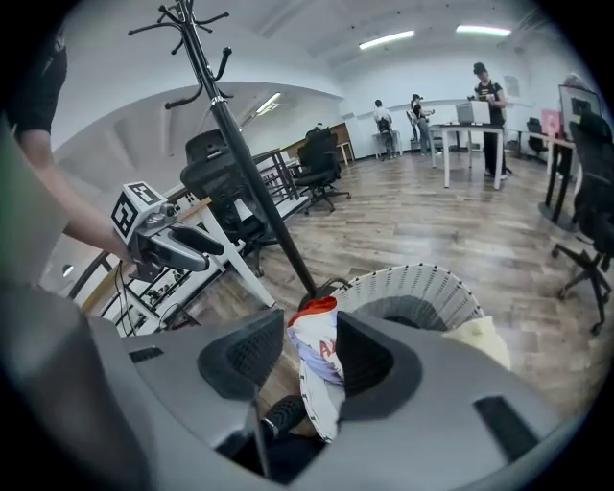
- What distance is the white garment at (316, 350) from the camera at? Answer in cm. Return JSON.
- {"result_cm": 26.4}
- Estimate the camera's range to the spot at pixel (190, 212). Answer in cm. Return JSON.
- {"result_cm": 48.9}
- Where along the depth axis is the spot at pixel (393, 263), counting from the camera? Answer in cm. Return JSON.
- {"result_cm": 84.4}
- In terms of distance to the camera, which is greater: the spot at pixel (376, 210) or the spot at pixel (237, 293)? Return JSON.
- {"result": "spot at pixel (376, 210)"}
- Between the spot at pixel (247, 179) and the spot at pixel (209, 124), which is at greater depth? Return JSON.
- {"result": "spot at pixel (209, 124)"}
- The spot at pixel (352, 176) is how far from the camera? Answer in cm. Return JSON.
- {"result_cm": 287.7}
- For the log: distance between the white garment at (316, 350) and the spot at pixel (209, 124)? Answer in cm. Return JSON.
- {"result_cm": 660.9}
